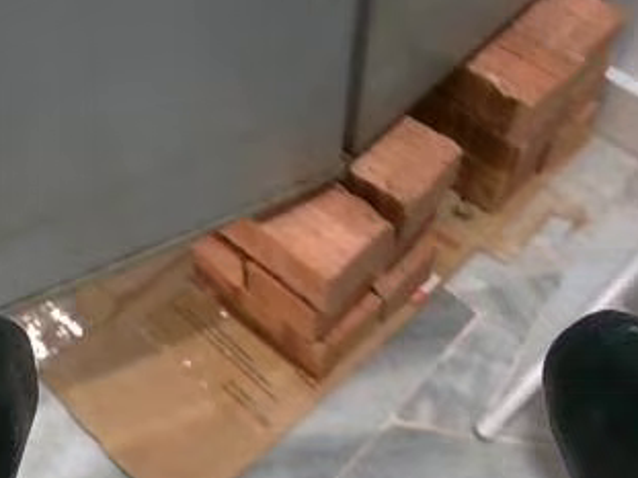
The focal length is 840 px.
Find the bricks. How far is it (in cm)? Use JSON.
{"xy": [335, 251], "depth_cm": 72.6}
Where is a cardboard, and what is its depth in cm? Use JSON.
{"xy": [187, 384], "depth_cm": 86.9}
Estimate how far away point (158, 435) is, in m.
0.84
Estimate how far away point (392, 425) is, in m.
0.85
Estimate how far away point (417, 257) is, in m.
0.87
